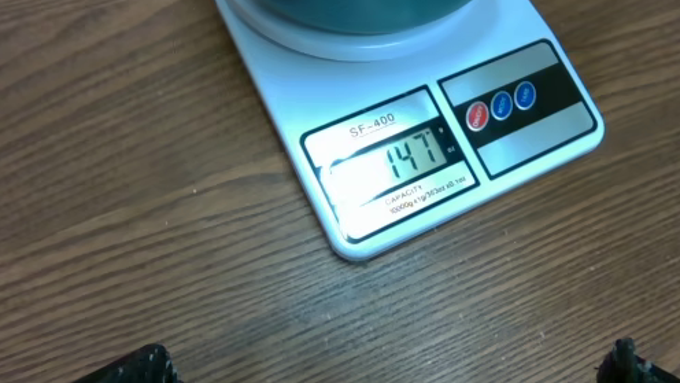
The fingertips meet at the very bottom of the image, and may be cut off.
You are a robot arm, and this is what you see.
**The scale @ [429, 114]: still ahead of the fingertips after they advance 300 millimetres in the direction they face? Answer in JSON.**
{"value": false}

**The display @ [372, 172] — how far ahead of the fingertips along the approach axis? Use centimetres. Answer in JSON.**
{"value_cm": 12.1}

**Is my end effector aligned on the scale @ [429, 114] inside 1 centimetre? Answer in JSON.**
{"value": false}

